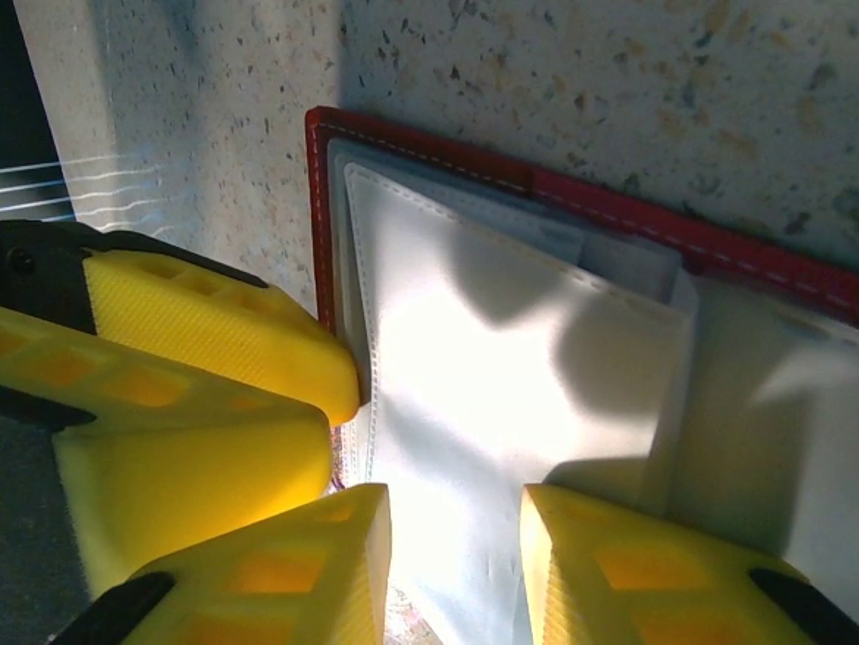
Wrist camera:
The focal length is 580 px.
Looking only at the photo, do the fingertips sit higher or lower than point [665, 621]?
higher
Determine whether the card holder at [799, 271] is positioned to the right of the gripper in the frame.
yes
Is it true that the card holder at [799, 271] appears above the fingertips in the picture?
yes
